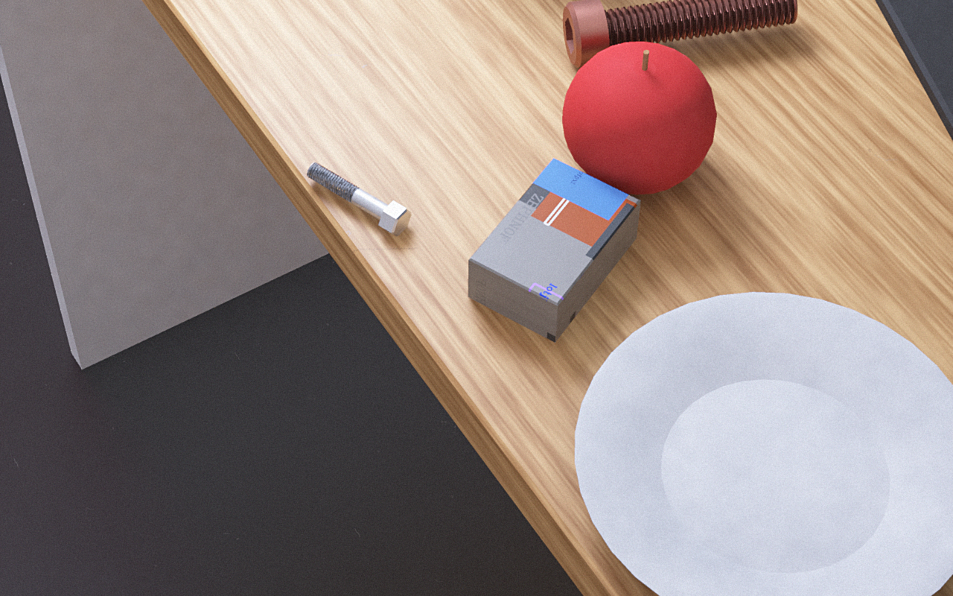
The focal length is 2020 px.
I'm curious how wide the box is. A rough figure will do.
Answer:
2 inches
Could you tell me how long the box is in the real world? A rough figure will do.
Answer:
3 inches
Work out which of the plate and the bolt at [664, 21] is closer to the camera.
Answer:
the plate
